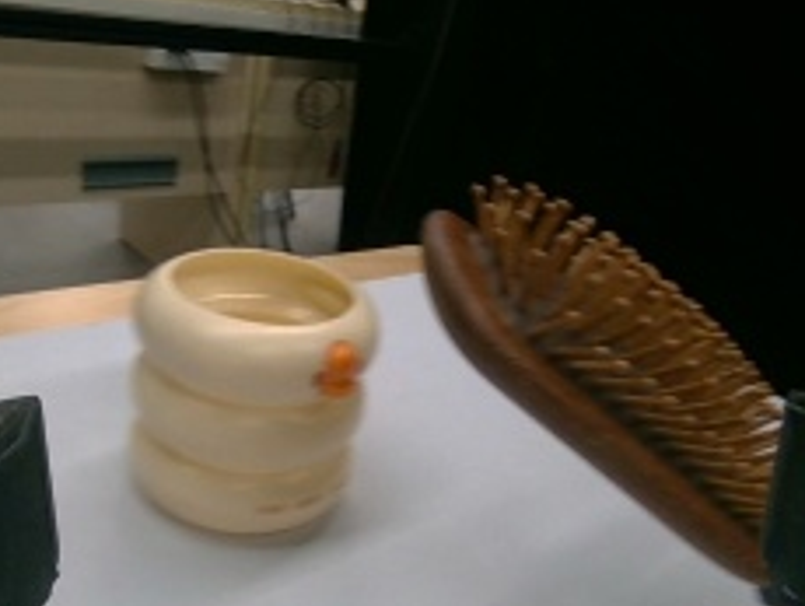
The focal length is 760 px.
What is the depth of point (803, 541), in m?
0.08
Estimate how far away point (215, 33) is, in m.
1.19
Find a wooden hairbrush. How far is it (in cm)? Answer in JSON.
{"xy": [586, 334], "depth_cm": 19.1}
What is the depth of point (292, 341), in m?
0.28
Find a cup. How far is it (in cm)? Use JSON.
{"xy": [215, 481], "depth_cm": 30.9}
